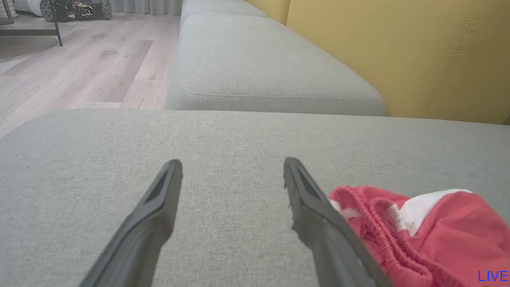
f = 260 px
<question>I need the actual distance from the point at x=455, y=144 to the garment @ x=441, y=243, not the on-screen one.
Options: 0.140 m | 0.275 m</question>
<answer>0.275 m</answer>
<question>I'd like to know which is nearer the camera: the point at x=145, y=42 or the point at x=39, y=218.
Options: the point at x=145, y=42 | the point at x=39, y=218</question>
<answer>the point at x=39, y=218</answer>
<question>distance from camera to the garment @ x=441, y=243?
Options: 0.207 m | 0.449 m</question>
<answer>0.207 m</answer>
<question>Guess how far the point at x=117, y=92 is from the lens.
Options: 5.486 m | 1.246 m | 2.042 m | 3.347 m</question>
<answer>1.246 m</answer>
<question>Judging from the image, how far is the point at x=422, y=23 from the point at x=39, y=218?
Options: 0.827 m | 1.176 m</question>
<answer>0.827 m</answer>
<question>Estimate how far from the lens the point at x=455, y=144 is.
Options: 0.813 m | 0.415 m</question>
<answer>0.415 m</answer>
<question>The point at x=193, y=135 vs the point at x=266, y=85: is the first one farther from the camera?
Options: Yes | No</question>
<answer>No</answer>
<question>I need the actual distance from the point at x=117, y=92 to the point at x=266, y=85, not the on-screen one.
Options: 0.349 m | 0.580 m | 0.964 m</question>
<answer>0.964 m</answer>
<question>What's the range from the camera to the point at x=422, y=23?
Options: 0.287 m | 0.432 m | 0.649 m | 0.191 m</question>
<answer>0.649 m</answer>
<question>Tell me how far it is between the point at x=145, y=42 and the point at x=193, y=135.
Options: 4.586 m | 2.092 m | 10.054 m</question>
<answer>2.092 m</answer>
